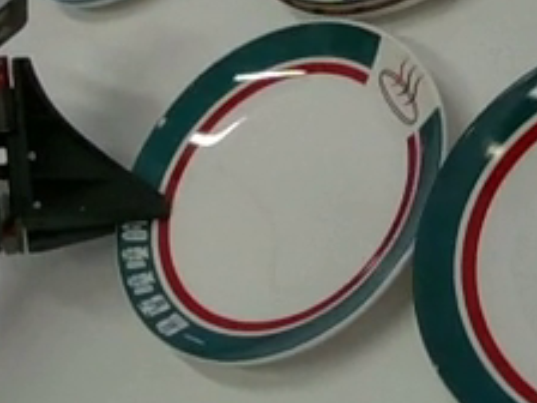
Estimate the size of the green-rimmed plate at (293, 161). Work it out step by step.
Actual size ≈ 19.7 cm
Edges: (222, 361), (335, 21)
Apparent size = √((335 - 222)² + (361 - 21)²) = 358 px
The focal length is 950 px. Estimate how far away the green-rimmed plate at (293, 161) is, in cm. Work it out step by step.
Distance = focal length × actual size / apparent size = 950 × 19.7 / 358 = 52.3 cm
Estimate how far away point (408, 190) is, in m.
0.460
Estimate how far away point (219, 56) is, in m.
0.601
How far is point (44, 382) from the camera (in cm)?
53.6
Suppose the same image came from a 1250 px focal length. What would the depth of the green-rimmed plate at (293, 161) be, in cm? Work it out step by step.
Distance = focal length × actual size / apparent size = 1250 × 19.7 / 358 = 68.8 cm
